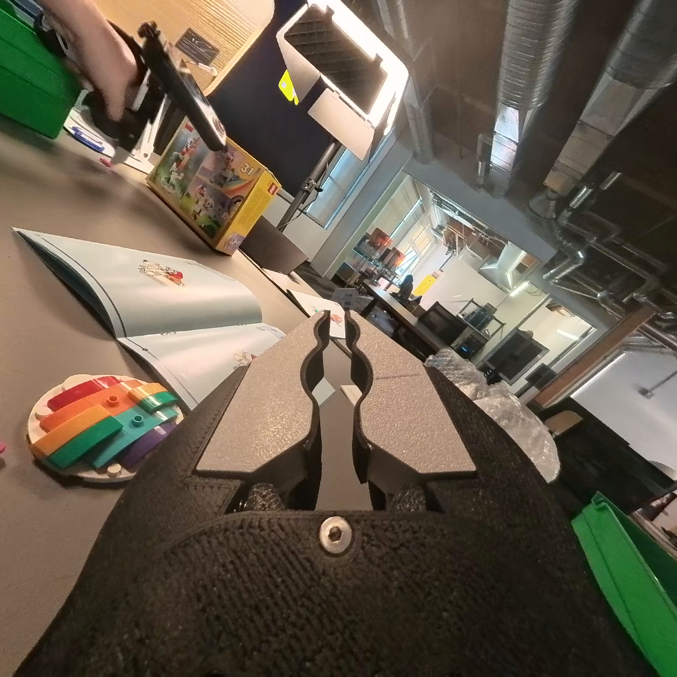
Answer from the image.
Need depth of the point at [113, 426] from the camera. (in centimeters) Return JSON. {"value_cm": 13.1}
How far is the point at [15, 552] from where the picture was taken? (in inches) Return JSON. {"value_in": 3.7}
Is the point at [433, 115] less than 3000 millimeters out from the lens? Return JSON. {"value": false}
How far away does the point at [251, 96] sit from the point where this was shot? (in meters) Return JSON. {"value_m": 1.560}
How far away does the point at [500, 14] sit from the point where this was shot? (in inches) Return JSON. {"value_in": 96.2}
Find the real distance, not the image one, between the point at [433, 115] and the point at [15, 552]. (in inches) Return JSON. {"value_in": 218.1}
